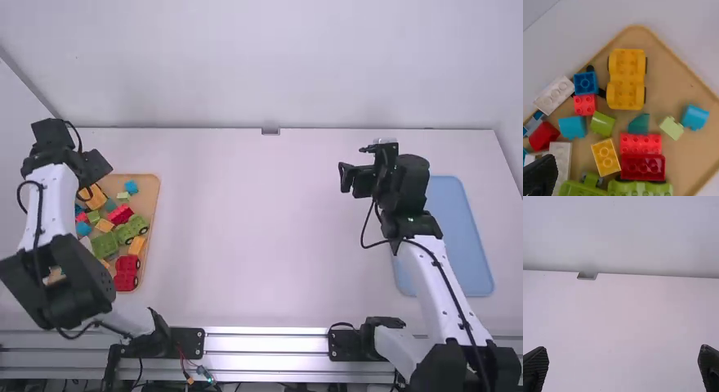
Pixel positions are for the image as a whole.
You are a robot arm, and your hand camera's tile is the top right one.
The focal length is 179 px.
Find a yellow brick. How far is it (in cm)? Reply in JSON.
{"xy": [605, 156], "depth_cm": 26.3}
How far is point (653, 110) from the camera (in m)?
0.297
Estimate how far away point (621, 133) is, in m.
0.279
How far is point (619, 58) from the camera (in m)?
0.281
